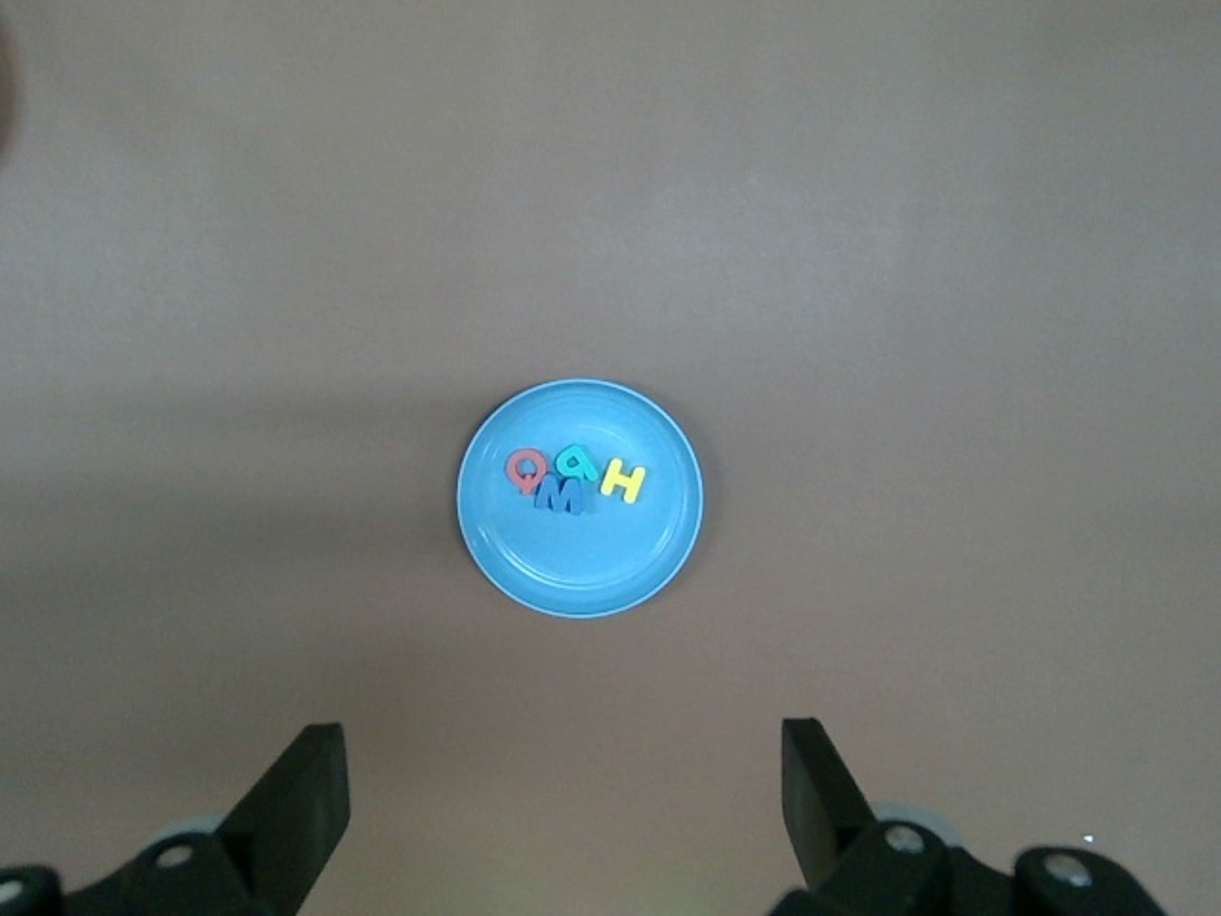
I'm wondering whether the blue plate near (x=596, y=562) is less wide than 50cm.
yes
